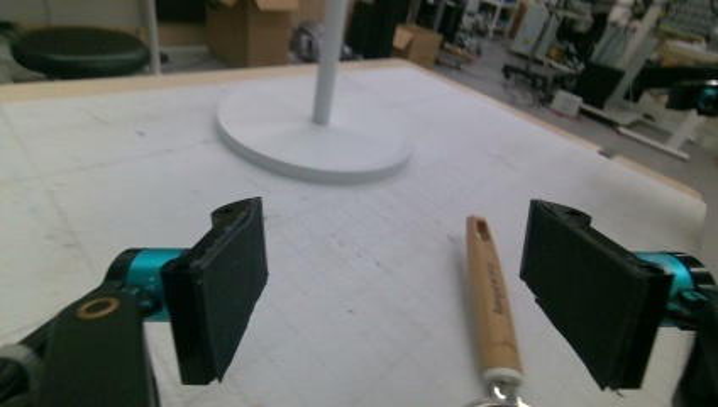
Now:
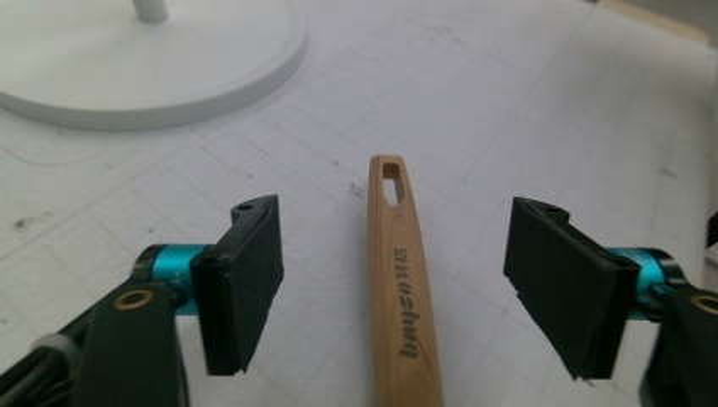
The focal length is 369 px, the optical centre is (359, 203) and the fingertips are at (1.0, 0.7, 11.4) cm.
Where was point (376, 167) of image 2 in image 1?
[472, 222]
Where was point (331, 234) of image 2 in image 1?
[438, 259]
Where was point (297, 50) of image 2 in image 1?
[408, 154]
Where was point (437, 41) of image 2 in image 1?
[497, 164]
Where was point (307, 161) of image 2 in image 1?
[420, 218]
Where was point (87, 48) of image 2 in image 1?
[285, 132]
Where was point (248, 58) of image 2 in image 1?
[380, 154]
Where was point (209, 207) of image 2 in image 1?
[364, 230]
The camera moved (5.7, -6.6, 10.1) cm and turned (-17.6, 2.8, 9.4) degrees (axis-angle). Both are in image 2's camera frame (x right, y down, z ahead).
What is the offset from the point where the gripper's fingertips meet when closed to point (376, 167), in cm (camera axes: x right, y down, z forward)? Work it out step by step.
Same point in image 1: (472, 222)
Lens distortion: small
Corrected for the turn = (472, 222) rotated by (17.6, -2.8, -9.4) degrees = (449, 89)
Disparity in y = 89 - 167 = -78 px
Pixels from centre = 89 - 203 = -114 px
Depth = (focal length · move down - pixels from centre · move ahead) / disparity = (369 · (-6.6) - (-114) · 10.1) / (-78) = (-2435.4 - (-1151.4)) / (-78) = -1284 / (-78) = 16.5 cm
Right of the camera = (x - centre x) · depth / focal length = (376 - 359) · 16.5 / 369 = 0.8 cm
Down from the camera = (y - centre y) · depth / focal length = (167 - 203) · 16.5 / 369 = -1.6 cm
Offset = (right, down, depth) - fingertips = (0.8, -1.6, 16.5) - (1.0, 0.7, 11.4) = (-0.2, -2.3, 5.1) cm
Between the fingers? no
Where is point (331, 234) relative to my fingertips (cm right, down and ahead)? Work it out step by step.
Same point in image 1: (438, 259)
Lens distortion: small
Corrected for the turn = (438, 259) rotated by (17.6, -2.8, -9.4) degrees = (418, 133)
Disparity in y = 133 - 234 = -101 px
Pixels from centre = 133 - 203 = -70 px
Depth = (focal length · move down - pixels from centre · move ahead) / disparity = (369 · (-6.6) - (-70) · 10.1) / (-101) = (-2435.4 - (-707)) / (-101) = -1728.4 / (-101) = 17.1 cm
Right of the camera = (x - centre x) · depth / focal length = (331 - 359) · 17.1 / 369 = -1.3 cm
Down from the camera = (y - centre y) · depth / focal length = (234 - 203) · 17.1 / 369 = 1.4 cm
Offset = (right, down, depth) - fingertips = (-1.3, 1.4, 17.1) - (1.0, 0.7, 11.4) = (-2.3, 0.7, 5.7) cm
Between the fingers? no
